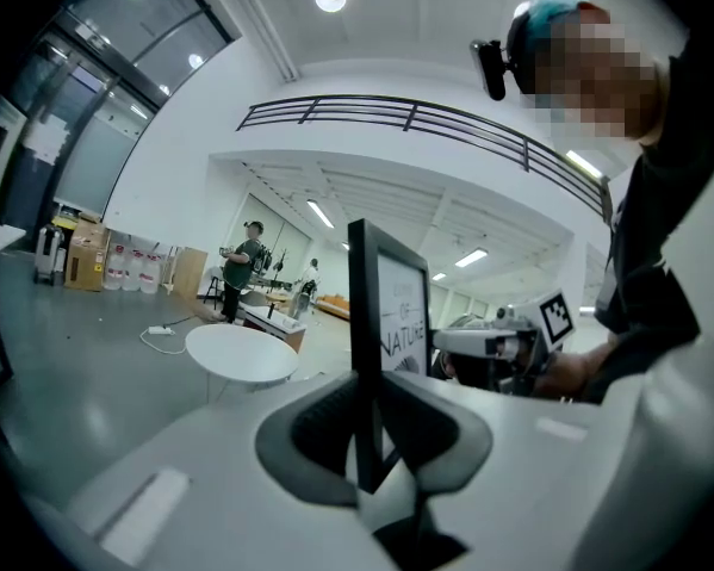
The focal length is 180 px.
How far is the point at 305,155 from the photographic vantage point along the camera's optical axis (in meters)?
1.885

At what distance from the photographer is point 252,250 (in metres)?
2.322

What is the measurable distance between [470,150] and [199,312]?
4227 mm

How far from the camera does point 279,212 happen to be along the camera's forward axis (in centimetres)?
469.3

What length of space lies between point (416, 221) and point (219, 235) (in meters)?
4.002

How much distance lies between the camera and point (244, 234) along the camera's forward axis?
3.954 meters

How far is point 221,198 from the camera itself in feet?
9.543

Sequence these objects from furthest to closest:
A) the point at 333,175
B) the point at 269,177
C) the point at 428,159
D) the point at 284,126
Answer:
1. the point at 269,177
2. the point at 333,175
3. the point at 284,126
4. the point at 428,159

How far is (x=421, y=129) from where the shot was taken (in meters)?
1.704

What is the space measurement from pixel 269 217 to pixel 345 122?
3.598m

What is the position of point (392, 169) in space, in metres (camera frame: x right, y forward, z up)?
(0.369, 1.686, 1.229)

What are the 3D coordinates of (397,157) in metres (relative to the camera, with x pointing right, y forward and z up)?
(0.395, 1.551, 1.284)

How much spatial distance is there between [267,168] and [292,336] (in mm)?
3216

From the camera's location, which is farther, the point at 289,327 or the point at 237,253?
the point at 237,253

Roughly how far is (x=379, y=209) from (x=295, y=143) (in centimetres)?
187.7

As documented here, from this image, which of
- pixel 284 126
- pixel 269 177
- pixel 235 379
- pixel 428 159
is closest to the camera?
pixel 235 379

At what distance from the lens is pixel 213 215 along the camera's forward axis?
2.914m

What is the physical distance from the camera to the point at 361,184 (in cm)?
259.6

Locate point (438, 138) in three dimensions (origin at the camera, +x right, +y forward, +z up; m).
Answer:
(0.853, 1.498, 1.582)

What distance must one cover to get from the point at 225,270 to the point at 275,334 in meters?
1.384

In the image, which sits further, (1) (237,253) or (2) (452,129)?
(1) (237,253)

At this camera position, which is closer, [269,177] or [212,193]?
[212,193]

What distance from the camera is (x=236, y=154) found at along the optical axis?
215.5 centimetres
